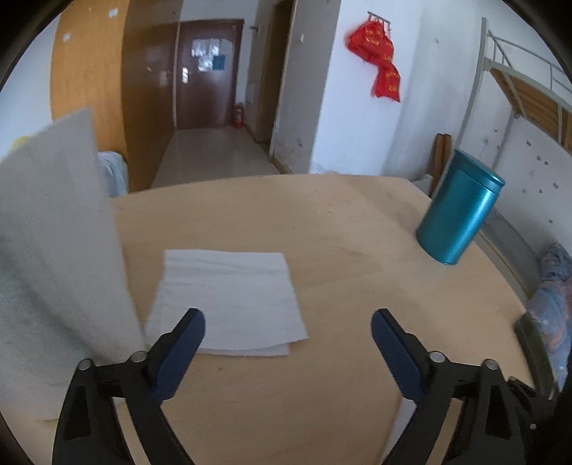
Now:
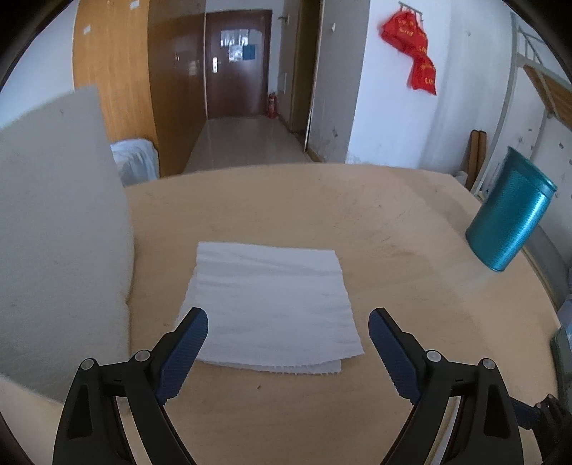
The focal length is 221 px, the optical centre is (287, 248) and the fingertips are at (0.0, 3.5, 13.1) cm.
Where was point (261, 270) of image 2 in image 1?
[219, 272]
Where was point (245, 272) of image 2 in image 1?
[206, 273]
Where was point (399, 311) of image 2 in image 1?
[349, 302]
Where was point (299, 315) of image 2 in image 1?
[251, 307]
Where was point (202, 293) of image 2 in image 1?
[170, 294]
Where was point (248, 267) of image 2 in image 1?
[208, 269]
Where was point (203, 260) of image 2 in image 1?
[170, 265]
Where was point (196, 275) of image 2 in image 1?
[164, 279]
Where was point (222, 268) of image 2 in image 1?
[186, 271]
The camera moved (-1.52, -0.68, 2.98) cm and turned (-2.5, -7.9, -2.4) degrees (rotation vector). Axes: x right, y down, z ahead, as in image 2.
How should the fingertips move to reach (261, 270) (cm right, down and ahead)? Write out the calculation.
In image 1: (219, 272)
Lens distortion: too large to triangulate
Depth by eye ~ 17.3 cm
Right of the camera = (x - centre x) * depth / focal length = (261 - 287) * 17.3 / 221 = -2.0 cm
Down from the camera = (y - centre y) * depth / focal length = (270 - 248) * 17.3 / 221 = 1.7 cm
Offset = (right, down, depth) - fingertips = (-2.0, 1.7, 17.3) - (0.0, 3.5, 13.1) = (-2.0, -1.8, 4.2) cm
Between the fingers? no
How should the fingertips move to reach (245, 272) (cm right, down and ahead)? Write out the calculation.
In image 1: (206, 273)
Lens distortion: too large to triangulate
Depth by eye ~ 17.2 cm
Right of the camera = (x - centre x) * depth / focal length = (245 - 287) * 17.2 / 221 = -3.3 cm
Down from the camera = (y - centre y) * depth / focal length = (272 - 248) * 17.2 / 221 = 1.9 cm
Offset = (right, down, depth) - fingertips = (-3.3, 1.9, 17.2) - (0.0, 3.5, 13.1) = (-3.3, -1.6, 4.1) cm
Between the fingers? no
